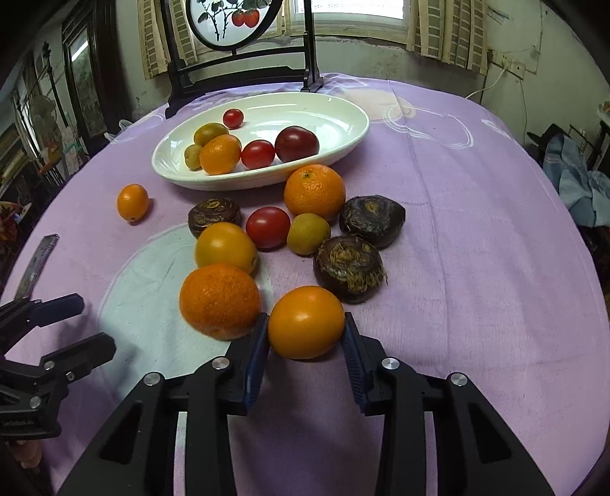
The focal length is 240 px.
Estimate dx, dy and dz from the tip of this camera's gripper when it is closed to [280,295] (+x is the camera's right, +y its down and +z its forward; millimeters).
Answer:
(-17, -15, 13)

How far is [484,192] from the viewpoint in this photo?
0.615 ft

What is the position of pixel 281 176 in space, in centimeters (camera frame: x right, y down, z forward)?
(-1.9, -6.4, 17.1)

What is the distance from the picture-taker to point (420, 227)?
16.8cm

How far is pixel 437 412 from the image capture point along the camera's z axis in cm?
6.2

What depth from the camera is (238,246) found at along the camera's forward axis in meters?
0.131

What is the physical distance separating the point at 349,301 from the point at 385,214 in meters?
0.064

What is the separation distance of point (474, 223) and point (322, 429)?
195mm

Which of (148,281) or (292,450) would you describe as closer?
(292,450)

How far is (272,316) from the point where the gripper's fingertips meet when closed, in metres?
0.029

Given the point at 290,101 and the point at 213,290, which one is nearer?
the point at 213,290

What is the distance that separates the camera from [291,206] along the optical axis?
0.530ft

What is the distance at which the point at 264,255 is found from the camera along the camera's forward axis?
0.526 ft

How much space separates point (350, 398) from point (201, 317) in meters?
0.085

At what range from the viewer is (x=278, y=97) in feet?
0.996

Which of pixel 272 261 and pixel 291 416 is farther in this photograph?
pixel 272 261

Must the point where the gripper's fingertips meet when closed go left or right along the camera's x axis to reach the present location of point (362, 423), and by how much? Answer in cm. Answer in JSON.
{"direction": "right", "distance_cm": 2.7}

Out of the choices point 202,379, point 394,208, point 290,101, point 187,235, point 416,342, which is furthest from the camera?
point 290,101

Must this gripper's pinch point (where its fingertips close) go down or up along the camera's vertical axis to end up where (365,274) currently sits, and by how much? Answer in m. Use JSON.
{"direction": "up", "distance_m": 0.029}

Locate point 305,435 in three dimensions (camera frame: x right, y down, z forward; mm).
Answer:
(0, 88, 94)

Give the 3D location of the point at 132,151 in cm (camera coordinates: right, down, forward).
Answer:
(-31.9, -20.0, 31.0)

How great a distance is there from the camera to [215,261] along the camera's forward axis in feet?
0.421

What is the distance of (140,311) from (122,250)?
0.082 m

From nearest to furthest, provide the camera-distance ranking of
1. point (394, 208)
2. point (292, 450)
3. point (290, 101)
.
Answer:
point (292, 450), point (394, 208), point (290, 101)

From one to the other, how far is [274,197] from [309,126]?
14.5cm

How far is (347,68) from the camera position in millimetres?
774
